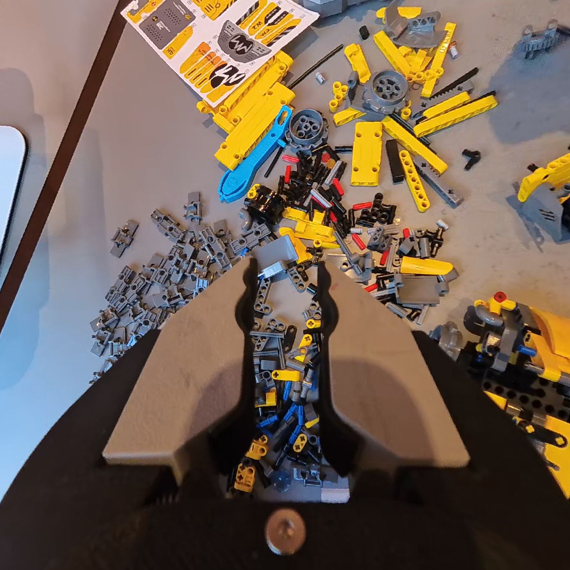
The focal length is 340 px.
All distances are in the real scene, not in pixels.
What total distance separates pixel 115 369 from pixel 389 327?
0.072m

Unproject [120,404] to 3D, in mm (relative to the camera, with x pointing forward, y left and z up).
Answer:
(73, 36, -26)

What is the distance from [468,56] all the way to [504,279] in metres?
0.202

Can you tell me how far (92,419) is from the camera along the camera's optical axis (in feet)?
0.228

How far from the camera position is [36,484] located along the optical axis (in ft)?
0.192

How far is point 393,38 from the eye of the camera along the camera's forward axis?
1.020 ft

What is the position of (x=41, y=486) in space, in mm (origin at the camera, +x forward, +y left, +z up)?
(58, 42, -35)

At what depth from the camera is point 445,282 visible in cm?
26.6

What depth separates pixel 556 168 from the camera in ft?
0.812

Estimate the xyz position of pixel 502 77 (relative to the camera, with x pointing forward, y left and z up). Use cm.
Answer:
(29.8, -18.9, 17.8)

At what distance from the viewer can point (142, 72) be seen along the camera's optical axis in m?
0.365

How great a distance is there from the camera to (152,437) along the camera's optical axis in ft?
0.216

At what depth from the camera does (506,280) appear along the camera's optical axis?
27.0 centimetres

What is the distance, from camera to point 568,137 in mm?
280
